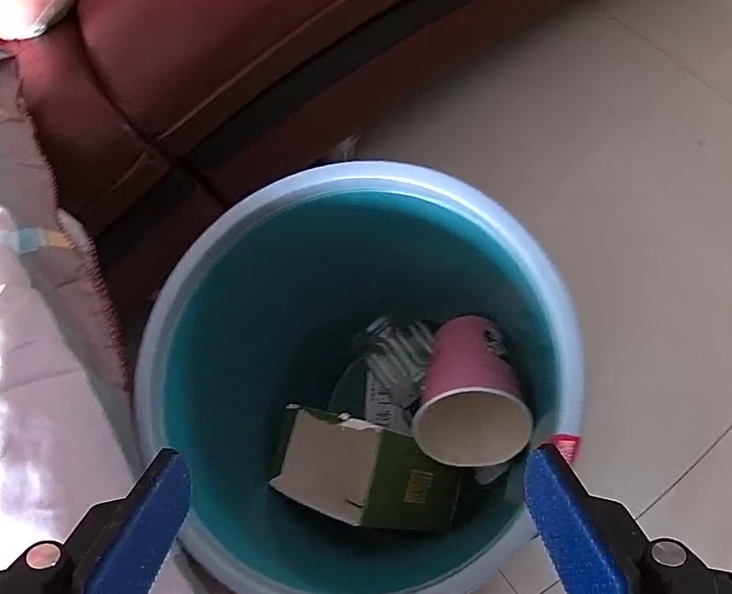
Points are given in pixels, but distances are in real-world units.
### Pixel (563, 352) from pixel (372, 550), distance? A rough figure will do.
19 centimeters

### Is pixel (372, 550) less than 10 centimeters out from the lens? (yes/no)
No

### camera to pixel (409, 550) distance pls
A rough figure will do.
29 centimeters

